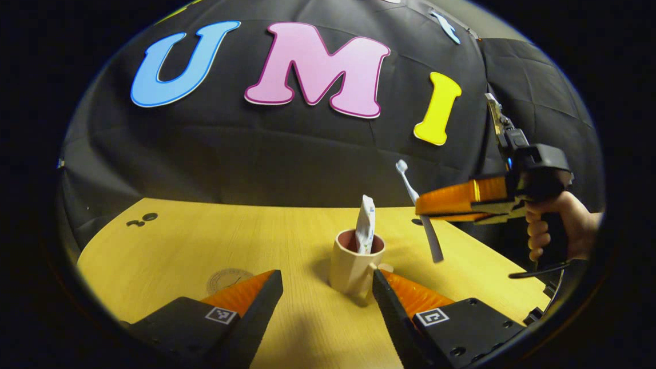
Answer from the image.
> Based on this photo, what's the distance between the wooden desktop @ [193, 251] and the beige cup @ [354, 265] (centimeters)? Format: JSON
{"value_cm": 30.1}
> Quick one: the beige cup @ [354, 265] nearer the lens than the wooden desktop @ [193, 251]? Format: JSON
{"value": true}
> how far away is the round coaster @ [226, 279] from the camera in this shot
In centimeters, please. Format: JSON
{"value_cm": 22.4}
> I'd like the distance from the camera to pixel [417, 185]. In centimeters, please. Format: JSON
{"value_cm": 59.6}
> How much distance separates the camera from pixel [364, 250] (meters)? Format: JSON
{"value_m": 0.221}
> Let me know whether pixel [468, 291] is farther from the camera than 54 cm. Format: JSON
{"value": false}
